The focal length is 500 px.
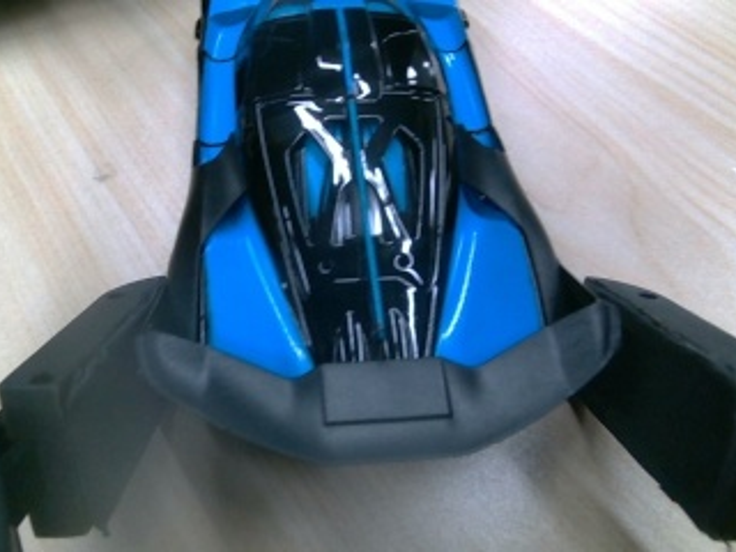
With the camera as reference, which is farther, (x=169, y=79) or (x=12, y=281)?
(x=169, y=79)

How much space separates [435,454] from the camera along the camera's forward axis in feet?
0.208

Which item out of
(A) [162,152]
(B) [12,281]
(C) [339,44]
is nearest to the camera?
(C) [339,44]

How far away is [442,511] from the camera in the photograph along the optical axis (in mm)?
95

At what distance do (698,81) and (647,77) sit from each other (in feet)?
0.047

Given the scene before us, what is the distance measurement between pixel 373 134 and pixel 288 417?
0.048 metres

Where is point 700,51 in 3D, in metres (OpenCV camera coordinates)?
(0.101, -0.069, 0.161)

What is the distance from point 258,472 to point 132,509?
2.5 cm

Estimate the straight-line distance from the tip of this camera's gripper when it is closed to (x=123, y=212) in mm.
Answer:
66

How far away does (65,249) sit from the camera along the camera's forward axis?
11.6cm

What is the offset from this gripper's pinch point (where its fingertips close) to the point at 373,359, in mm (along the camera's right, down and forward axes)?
(1, 6, -41)

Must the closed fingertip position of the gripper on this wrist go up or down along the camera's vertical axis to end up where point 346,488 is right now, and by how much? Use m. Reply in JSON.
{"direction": "down", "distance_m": 0.034}

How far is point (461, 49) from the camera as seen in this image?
0.103 metres

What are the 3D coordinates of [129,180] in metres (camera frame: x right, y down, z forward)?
(-0.063, -0.025, 0.126)

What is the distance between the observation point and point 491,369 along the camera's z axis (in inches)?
2.71

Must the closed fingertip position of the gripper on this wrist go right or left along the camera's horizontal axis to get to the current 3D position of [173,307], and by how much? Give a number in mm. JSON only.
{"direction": "left", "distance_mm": 31}

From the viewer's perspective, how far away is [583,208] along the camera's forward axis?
130 mm

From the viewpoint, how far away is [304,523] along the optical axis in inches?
3.61

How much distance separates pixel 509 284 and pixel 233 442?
61 millimetres

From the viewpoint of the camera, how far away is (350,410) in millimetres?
63

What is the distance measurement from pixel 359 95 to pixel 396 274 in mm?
32

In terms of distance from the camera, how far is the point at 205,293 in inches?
2.97

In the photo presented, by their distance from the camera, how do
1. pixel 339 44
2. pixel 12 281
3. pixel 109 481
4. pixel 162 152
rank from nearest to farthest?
pixel 109 481
pixel 339 44
pixel 12 281
pixel 162 152

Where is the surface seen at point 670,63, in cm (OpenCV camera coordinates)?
(9.1, -6.5, 15.8)

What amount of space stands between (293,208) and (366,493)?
0.056m

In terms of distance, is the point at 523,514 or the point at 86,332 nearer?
the point at 86,332
